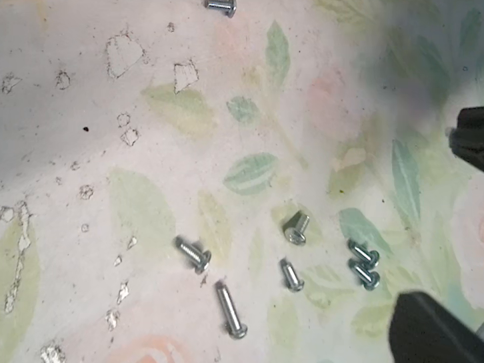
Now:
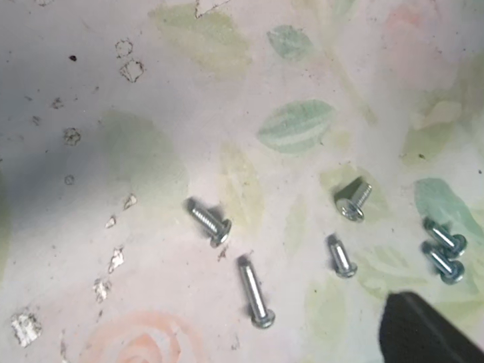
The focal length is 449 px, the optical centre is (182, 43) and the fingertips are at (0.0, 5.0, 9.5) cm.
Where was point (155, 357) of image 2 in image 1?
out of view
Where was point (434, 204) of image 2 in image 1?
[353, 228]
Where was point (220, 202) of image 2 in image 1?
[200, 237]
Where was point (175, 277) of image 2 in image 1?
[169, 304]
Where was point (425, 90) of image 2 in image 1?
[339, 140]
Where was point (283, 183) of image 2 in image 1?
[245, 219]
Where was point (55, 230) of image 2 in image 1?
[74, 271]
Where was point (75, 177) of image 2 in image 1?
[89, 226]
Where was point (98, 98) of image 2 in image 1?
[105, 160]
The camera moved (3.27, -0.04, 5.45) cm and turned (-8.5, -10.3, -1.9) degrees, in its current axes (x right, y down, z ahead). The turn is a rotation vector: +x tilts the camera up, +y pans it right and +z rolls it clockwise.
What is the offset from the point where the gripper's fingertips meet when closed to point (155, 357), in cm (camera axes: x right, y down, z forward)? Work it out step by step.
Match in image 1: out of view, so can't triangulate
Estimated depth ≈ 17.1 cm
Right of the camera ≈ -1.0 cm
Down from the camera ≈ 11.1 cm
Offset = (right, down, depth) − fingertips = (-1.0, 11.1, 17.1) − (0.0, 5.0, 9.5) = (-1.0, 6.1, 7.6) cm
Would the fingertips close on that exact spot? no
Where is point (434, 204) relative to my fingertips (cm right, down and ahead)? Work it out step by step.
Match in image 1: (353, 228)
Lens distortion: small, but non-square pixels can throw off triangulation
Estimated depth ≈ 21.0 cm
Right of the camera ≈ 11.8 cm
Down from the camera ≈ 7.0 cm
Offset = (right, down, depth) − fingertips = (11.8, 7.0, 21.0) − (0.0, 5.0, 9.5) = (11.8, 2.0, 11.5) cm
Would the fingertips close on that exact spot? no
